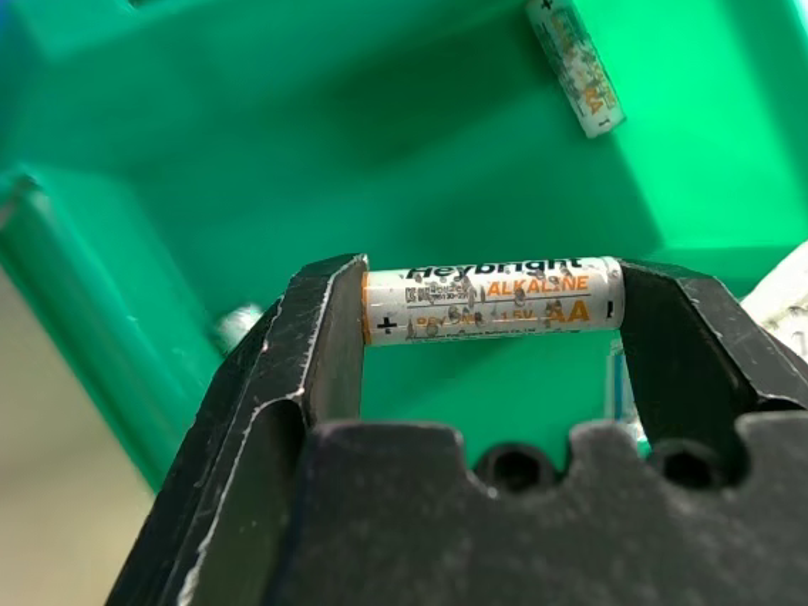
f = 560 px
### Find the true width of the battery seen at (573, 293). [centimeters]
Best guess: 1.3 cm.

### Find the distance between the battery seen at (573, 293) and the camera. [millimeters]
Approximately 99 mm.

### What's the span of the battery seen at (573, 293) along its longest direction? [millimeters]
Best guess, 46 mm.

